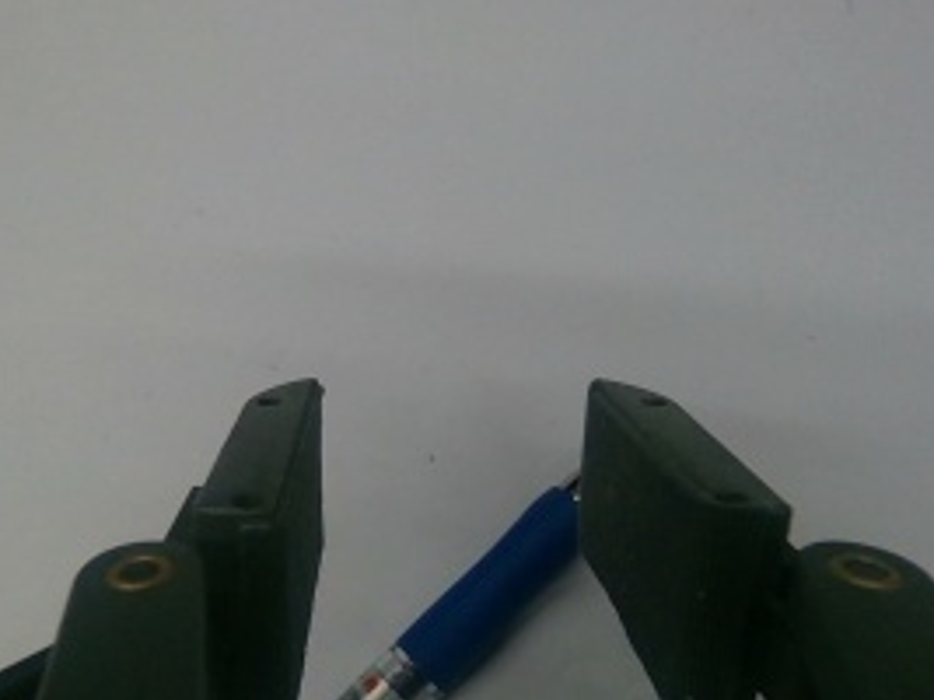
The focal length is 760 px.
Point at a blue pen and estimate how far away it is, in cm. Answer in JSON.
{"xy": [439, 649], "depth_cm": 12.9}
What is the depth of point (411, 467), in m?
0.146
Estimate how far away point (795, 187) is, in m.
0.157
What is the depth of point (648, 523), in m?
0.077
